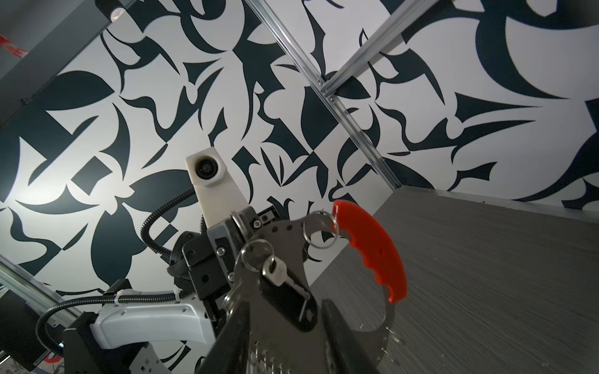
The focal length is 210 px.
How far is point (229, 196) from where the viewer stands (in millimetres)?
217

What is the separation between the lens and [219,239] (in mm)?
173

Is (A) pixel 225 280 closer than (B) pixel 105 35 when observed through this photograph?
Yes

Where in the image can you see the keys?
(290, 299)

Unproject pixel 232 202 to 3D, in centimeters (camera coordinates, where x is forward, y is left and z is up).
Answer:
(21.7, 5.6, -1.3)

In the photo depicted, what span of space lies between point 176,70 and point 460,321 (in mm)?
867

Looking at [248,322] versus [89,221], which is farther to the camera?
[89,221]

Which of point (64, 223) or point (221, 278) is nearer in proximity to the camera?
point (221, 278)

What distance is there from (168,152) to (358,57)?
57.9cm

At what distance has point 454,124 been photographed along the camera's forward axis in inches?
17.10

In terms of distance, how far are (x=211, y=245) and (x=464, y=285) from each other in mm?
451

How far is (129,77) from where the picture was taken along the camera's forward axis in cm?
60.5

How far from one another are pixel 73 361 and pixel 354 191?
772 millimetres

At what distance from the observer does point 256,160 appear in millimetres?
700

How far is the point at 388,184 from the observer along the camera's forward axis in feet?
2.561

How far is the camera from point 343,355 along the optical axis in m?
0.061

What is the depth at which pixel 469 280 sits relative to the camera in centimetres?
37.9

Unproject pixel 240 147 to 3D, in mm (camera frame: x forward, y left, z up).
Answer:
(686, 151, 129)
